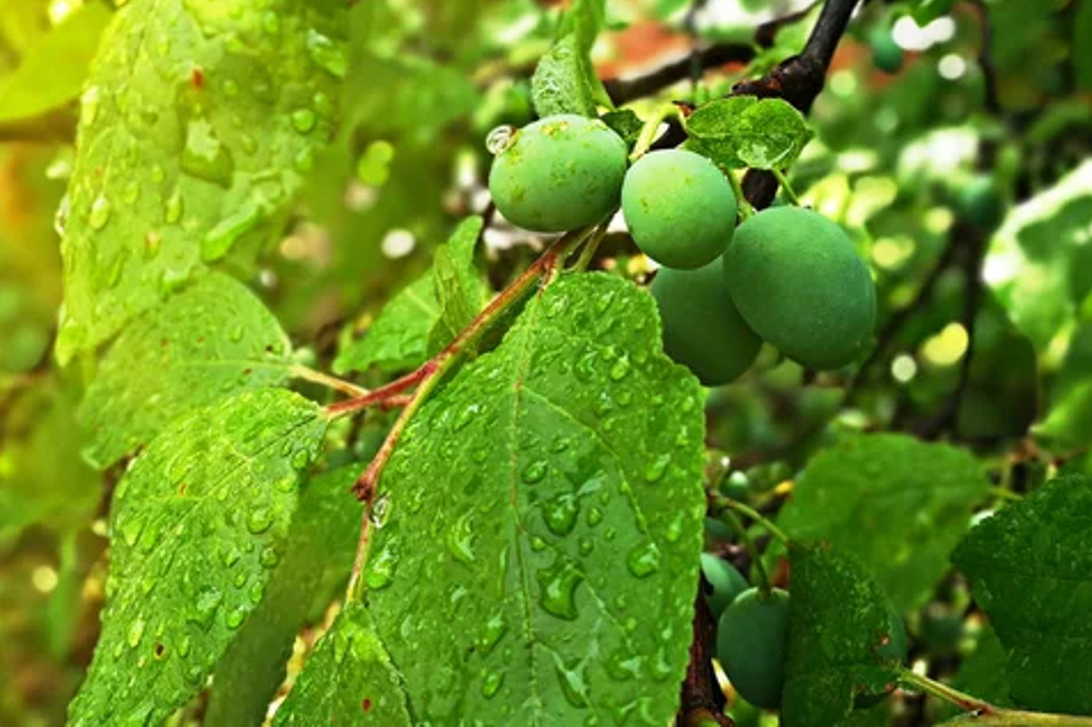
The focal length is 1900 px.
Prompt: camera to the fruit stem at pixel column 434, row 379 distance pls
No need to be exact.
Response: approximately 30 centimetres

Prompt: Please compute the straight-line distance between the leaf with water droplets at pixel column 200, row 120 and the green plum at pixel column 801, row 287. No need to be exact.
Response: approximately 11 centimetres

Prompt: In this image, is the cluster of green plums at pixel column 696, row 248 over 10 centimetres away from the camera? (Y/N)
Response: Y

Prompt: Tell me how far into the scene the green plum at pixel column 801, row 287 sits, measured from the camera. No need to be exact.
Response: approximately 32 centimetres

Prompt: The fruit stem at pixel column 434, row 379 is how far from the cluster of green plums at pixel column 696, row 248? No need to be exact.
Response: approximately 5 centimetres

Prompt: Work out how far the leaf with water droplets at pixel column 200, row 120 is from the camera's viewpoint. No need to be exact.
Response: approximately 33 centimetres

